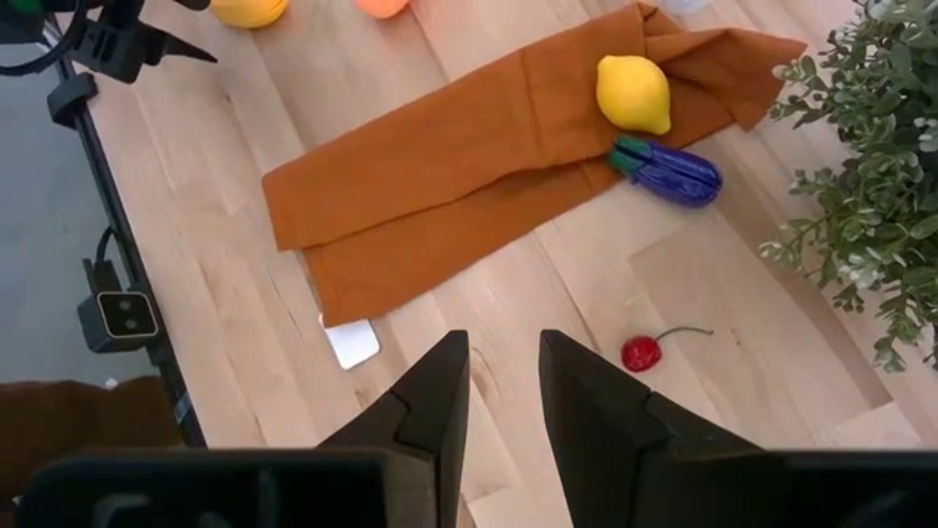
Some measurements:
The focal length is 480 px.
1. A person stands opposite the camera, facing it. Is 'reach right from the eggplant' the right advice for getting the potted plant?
No
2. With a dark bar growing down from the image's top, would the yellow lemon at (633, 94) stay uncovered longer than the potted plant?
No
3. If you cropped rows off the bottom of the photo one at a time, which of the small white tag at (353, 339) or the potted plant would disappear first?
The small white tag
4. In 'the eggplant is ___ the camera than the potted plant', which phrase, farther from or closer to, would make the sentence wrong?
Closer to
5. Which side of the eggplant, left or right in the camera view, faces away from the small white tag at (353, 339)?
Right
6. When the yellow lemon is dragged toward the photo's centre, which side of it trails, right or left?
Right
